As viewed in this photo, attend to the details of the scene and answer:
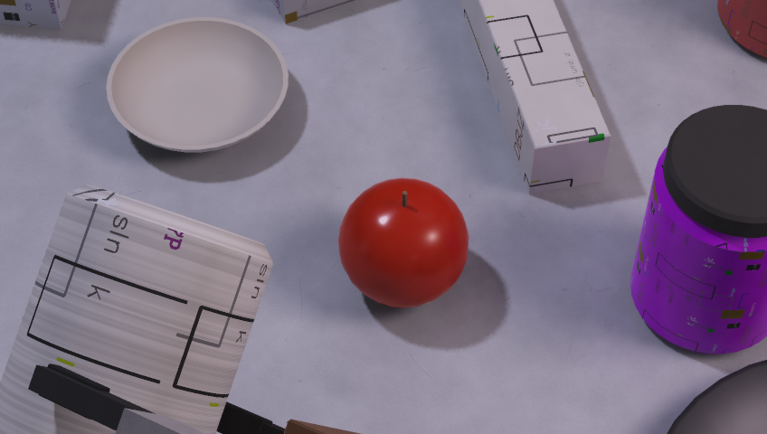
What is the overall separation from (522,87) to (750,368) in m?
0.206

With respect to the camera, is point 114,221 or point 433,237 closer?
point 114,221

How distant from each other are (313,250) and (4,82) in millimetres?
228

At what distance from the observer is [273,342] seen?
31.01 inches

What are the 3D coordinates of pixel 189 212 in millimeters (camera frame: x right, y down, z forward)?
(-109, -3, 841)

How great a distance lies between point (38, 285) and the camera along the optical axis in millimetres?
567

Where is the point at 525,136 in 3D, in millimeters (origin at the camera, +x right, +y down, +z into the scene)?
(79, -45, 835)

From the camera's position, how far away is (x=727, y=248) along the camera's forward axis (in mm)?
708

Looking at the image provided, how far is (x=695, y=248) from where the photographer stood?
0.718 meters

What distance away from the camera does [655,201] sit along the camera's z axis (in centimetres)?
73.3

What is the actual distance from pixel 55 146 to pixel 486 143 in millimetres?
251

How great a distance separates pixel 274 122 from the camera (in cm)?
88.3

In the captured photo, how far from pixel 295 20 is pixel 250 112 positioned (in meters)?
0.084

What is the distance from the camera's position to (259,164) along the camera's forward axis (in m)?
0.863

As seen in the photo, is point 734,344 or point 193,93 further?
point 193,93

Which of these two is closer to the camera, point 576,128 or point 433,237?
point 433,237

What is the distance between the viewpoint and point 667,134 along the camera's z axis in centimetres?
87.9
